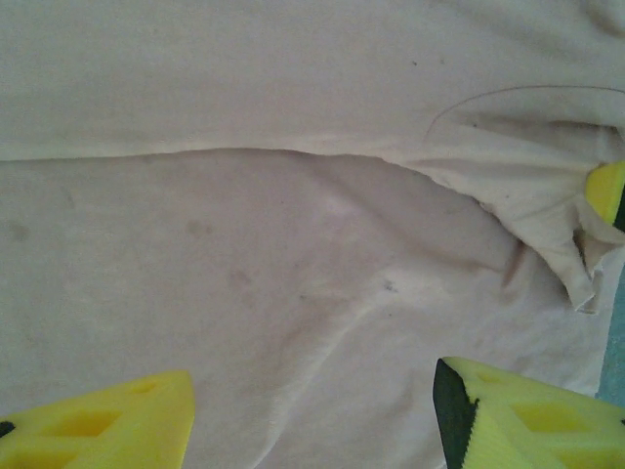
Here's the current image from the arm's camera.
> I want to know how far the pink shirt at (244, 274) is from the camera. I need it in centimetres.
18.1
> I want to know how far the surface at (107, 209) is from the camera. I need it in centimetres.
15.2
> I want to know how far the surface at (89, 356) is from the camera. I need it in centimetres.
15.7
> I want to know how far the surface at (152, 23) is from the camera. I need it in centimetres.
14.9
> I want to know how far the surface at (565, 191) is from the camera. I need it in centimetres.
25.1
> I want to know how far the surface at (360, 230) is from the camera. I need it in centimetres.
20.6
